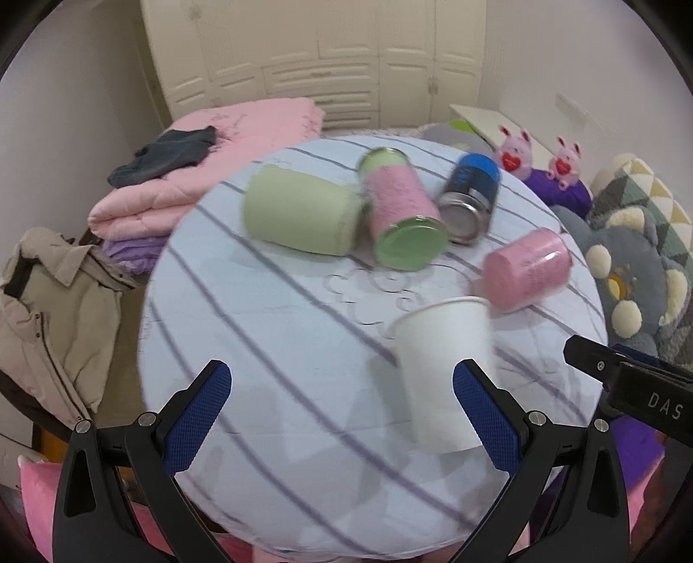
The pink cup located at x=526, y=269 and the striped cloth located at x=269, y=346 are 8.6 inches apart.
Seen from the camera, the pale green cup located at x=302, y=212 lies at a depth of 8.9 inches.
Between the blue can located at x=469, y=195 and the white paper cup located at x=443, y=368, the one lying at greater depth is the blue can.
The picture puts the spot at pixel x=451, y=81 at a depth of 55.2 inches.
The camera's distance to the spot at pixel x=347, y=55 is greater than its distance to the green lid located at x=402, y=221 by 42.9 inches.
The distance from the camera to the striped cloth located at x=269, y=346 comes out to 8.2 inches.
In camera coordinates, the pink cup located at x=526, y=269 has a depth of 6.9 inches.
